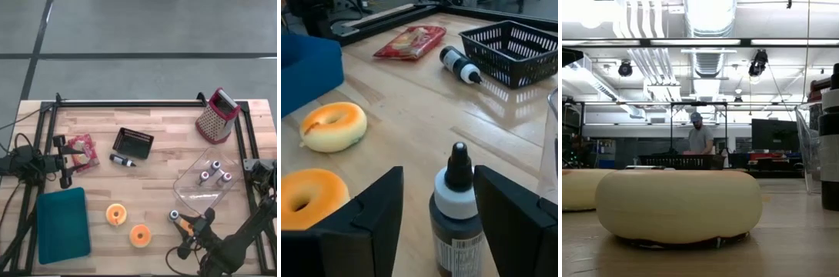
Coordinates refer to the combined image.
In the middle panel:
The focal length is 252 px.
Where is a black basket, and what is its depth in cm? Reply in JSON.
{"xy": [519, 50], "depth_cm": 45.4}
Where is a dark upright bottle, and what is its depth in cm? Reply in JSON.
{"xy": [456, 214], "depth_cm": 12.8}
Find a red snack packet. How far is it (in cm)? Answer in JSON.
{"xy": [412, 41], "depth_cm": 53.7}
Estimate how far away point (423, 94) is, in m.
0.390
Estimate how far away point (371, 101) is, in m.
0.390
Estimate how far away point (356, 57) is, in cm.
54.1
